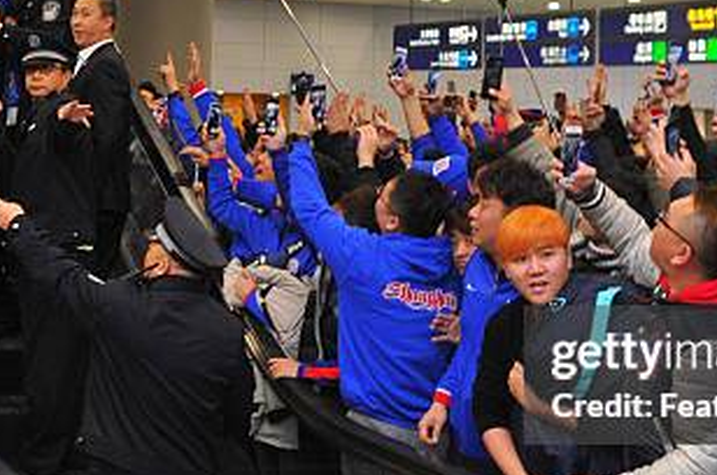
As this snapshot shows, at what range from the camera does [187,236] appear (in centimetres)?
425

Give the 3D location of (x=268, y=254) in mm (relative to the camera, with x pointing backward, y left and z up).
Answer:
(-6415, 376, -73)

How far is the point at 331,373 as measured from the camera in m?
5.29

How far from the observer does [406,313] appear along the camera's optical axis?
4884 millimetres

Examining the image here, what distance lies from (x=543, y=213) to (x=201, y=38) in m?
9.96

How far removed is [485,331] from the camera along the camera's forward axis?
167 inches

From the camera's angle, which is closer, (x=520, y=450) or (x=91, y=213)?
(x=520, y=450)

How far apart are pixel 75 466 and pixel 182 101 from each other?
144 inches

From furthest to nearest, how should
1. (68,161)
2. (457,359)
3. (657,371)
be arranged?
(68,161)
(457,359)
(657,371)

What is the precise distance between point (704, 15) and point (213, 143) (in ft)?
44.4

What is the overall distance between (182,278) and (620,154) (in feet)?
13.2

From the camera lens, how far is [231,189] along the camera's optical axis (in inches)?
264

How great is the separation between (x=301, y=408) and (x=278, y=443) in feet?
1.16

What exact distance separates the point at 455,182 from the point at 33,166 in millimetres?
1545

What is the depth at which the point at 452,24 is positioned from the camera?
74.2 feet

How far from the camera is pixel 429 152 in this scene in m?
6.27

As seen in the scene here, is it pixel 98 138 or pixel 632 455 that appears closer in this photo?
pixel 632 455

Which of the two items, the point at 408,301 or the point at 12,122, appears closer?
the point at 408,301

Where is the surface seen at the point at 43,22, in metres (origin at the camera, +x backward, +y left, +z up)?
(-6.16, 1.27, 0.87)

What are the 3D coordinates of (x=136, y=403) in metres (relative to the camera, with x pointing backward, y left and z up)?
(-4.34, 0.63, -0.47)

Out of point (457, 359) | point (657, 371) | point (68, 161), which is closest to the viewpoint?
point (657, 371)

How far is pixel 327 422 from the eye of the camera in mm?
4934

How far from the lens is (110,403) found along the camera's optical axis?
14.4ft
